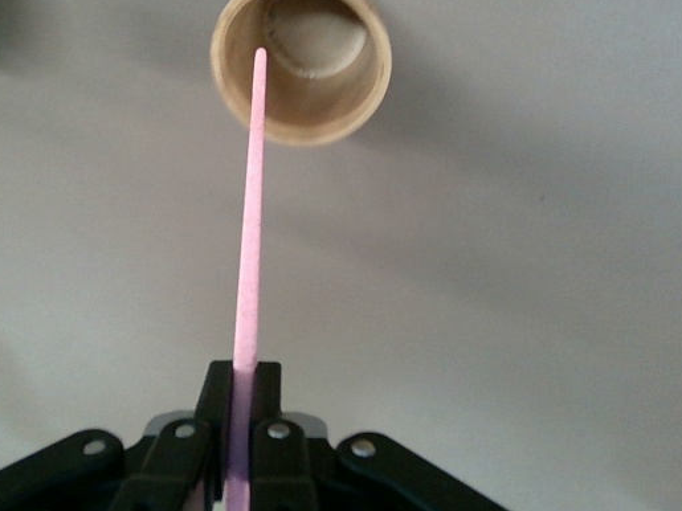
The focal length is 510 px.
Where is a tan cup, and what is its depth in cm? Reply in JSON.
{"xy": [321, 29], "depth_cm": 33.4}
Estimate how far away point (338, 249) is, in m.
0.427
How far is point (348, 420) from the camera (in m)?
0.518
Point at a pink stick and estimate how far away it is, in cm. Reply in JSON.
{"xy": [239, 453], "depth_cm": 13.5}
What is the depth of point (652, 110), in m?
0.350
